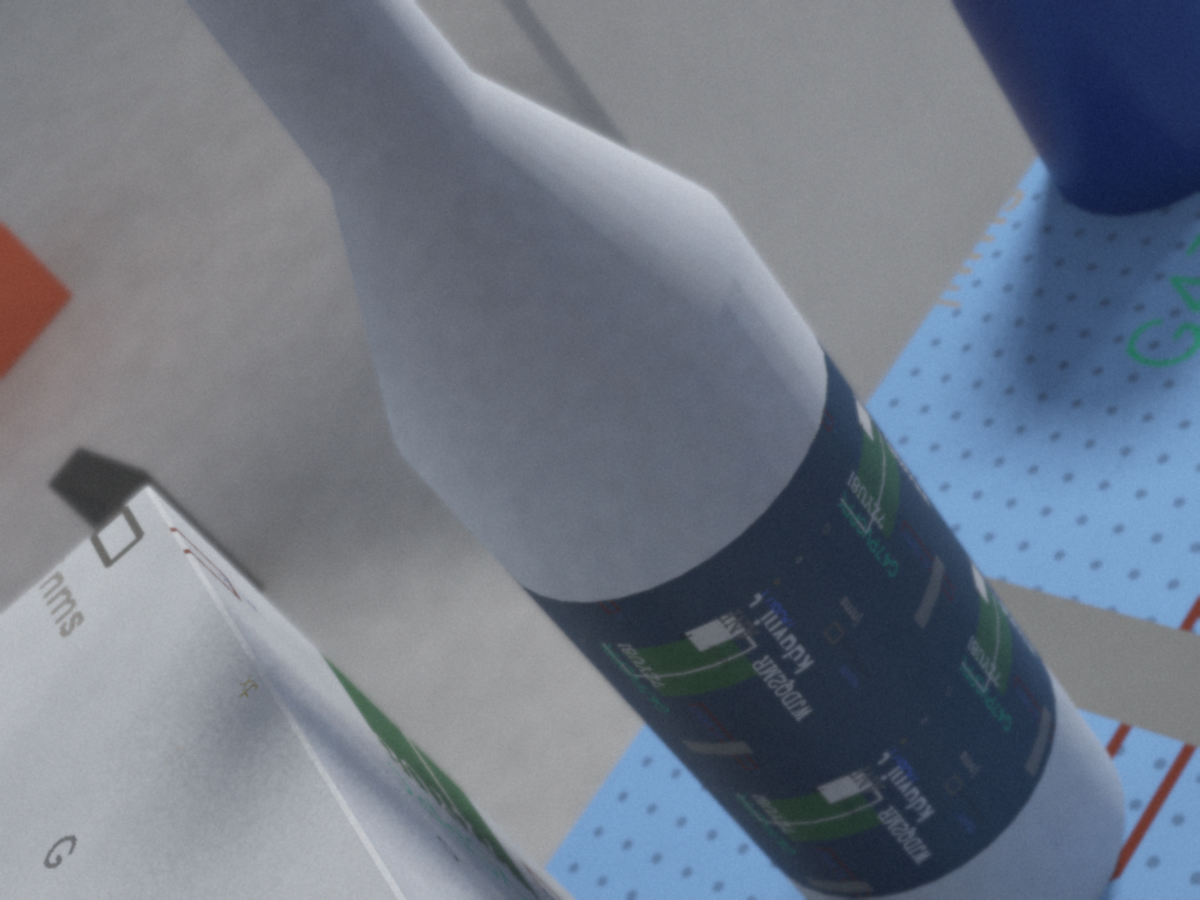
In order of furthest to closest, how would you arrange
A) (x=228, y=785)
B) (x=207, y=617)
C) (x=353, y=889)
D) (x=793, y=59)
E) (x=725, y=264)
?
(x=793, y=59) → (x=725, y=264) → (x=207, y=617) → (x=228, y=785) → (x=353, y=889)

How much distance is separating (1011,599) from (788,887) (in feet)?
0.30

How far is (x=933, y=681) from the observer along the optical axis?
452 millimetres

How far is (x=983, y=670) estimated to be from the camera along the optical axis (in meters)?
0.46

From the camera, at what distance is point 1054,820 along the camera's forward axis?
487mm

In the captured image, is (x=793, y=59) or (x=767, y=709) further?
(x=793, y=59)

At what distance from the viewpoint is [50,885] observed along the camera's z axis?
1.149ft

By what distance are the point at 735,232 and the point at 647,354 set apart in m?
0.04

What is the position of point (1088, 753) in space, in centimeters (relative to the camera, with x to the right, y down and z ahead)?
(10.9, 6.8, 50.3)

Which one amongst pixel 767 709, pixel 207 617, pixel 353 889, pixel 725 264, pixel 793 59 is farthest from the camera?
pixel 793 59

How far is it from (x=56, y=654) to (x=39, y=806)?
3.5cm

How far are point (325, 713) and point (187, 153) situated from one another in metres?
2.95

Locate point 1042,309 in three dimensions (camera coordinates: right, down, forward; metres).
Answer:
(0.125, -0.040, 0.638)

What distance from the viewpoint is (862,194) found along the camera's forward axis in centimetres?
194.3

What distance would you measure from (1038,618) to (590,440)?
211 millimetres

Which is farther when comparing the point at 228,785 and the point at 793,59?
the point at 793,59

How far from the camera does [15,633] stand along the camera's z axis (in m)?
0.40

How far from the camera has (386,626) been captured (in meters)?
2.28

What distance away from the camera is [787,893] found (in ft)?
1.81

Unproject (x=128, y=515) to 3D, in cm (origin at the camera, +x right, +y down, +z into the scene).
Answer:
(-8.5, 1.2, 40.9)

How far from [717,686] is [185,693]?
0.376ft

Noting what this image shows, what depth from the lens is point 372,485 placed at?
8.058 feet

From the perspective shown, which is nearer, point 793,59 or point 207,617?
point 207,617
